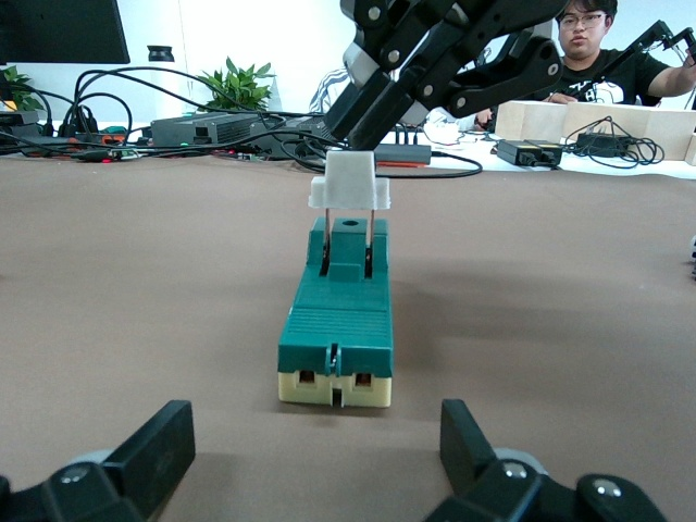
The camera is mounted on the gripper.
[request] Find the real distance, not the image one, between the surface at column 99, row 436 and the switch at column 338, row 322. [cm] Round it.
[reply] Somewhere around 10 cm.
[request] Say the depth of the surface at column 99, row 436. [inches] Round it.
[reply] 6 in, roughly.
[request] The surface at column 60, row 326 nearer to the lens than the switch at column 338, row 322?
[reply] No
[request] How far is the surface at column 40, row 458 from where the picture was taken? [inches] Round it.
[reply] About 6 in from the camera.
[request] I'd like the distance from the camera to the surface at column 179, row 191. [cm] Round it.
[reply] About 48 cm from the camera.
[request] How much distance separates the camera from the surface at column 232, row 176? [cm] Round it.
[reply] Maybe 56 cm.
